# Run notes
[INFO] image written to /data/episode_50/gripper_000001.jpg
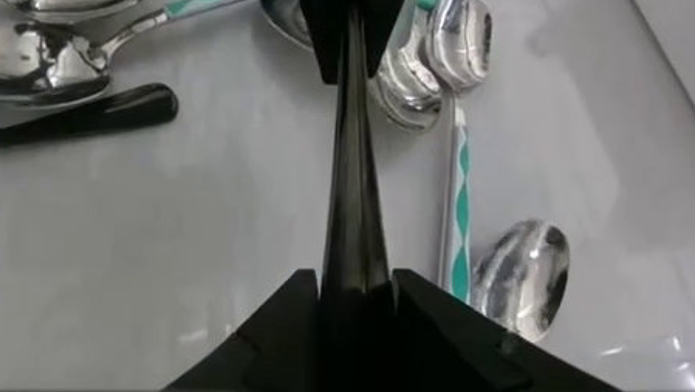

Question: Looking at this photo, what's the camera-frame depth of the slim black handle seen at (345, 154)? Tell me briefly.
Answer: 9.6 centimeters.

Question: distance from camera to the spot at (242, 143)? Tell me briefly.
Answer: Roughly 18.8 centimeters.

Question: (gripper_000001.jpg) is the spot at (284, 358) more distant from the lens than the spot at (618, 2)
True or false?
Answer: false

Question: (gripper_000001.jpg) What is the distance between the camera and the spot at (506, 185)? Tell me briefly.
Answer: Close to 23.1 centimeters.

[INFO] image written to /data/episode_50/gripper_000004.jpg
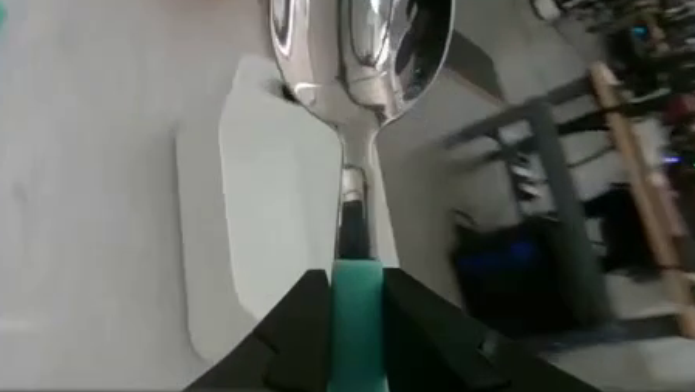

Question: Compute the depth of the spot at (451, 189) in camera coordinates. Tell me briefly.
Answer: Roughly 266.3 centimeters.

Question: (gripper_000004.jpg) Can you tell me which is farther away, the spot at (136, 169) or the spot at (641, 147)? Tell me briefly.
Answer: I'd go with the spot at (641, 147).

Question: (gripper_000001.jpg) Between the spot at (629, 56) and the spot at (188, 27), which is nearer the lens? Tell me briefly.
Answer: The spot at (188, 27) is closer.

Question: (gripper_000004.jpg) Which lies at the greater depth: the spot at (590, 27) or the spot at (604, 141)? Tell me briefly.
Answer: Farther: the spot at (590, 27)

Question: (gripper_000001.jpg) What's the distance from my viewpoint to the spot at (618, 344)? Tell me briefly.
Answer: Looks like 21.7 centimeters.

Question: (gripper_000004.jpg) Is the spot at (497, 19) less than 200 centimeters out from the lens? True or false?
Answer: false

